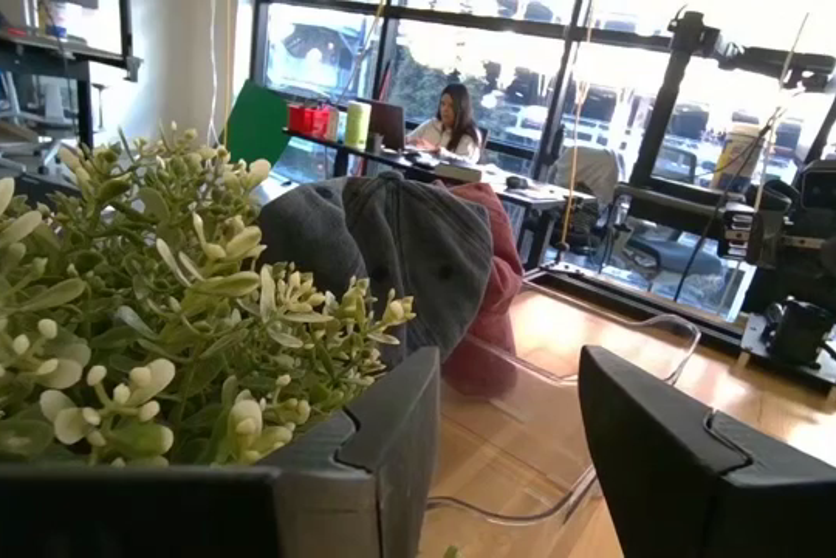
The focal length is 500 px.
| can see the grey hat | 1 |
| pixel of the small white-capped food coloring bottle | small white-capped food coloring bottle not found |
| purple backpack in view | 0 |
